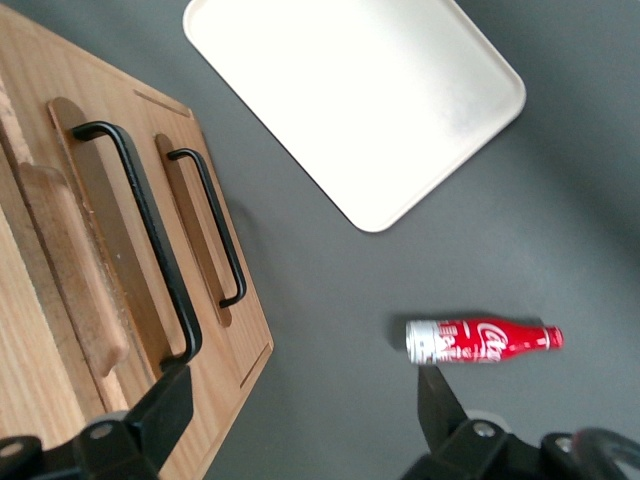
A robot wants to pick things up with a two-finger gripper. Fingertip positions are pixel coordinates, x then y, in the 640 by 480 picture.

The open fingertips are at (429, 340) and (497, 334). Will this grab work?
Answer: No

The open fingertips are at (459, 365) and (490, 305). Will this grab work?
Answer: Yes

